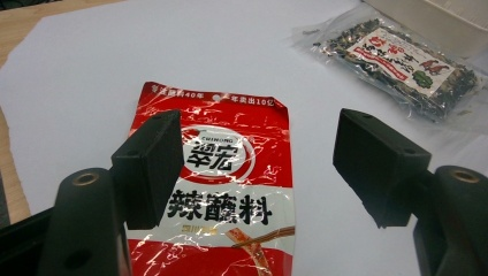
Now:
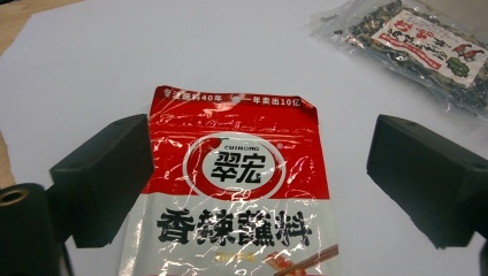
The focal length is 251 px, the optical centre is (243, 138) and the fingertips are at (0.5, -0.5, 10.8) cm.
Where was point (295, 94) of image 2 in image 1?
[270, 96]
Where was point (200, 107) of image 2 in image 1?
[182, 102]
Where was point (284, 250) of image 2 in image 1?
[245, 226]
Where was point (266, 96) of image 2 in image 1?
[243, 95]
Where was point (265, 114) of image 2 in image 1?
[241, 111]
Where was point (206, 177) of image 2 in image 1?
[182, 163]
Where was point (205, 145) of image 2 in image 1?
[184, 135]
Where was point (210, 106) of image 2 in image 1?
[191, 102]
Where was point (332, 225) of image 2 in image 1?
[291, 210]
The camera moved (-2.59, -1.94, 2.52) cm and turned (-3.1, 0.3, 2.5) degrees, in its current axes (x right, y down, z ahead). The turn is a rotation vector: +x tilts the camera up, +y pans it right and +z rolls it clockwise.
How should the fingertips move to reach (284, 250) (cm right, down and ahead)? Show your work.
Match in image 1: (245, 226)
Lens distortion: small
Without the rotation = (245, 226) rotated by (3.1, -0.3, -2.5) degrees = (247, 211)
Parallax in y = 211 − 250 = -39 px
Pixels from centre = 211 − 138 = 73 px
Depth = (focal length × move down − pixels from centre × move ahead) / parallax = (251 × (-1.94) − 73 × 2.52) / (-39) = (-486.94 − 183.96) / (-39) = -670.9 / (-39) = 17.2 cm
Right of the camera = (x − centre x) × depth / focal length = (284 − 243) × 17.2 / 251 = 2.8 cm
Down from the camera = (y − centre y) × depth / focal length = (250 − 138) × 17.2 / 251 = 7.7 cm
From the fingertips = (right, down, depth) − fingertips = (2.8, 7.7, 17.2) − (0.5, -0.5, 10.8) = (2.3, 8.2, 6.4) cm
If I closed now, would that point be between the fingertips? no
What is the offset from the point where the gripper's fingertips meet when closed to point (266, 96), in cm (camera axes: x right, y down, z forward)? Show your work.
Match in image 1: (243, 95)
Lens distortion: small
Without the rotation = (243, 95) rotated by (3.1, -0.3, -2.5) degrees = (239, 81)
Parallax in x = 239 − 266 = -27 px
Pixels from centre = 239 − 243 = -4 px
Depth = (focal length × move right − pixels from centre × move ahead) / parallax = (251 × (-2.59) − (-4) × 2.52) / (-27) = (-650.09 − (-10.08)) / (-27) = -640.01 / (-27) = 23.7 cm
Right of the camera = (x − centre x) × depth / focal length = (266 − 243) × 23.7 / 251 = 2.2 cm
Down from the camera = (y − centre y) × depth / focal length = (96 − 138) × 23.7 / 251 = -4.0 cm
From the fingertips = (right, down, depth) − fingertips = (2.2, -4.0, 23.7) − (0.5, -0.5, 10.8) = (1.7, -3.5, 12.9) cm
If I closed now, would that point be between the fingertips? no
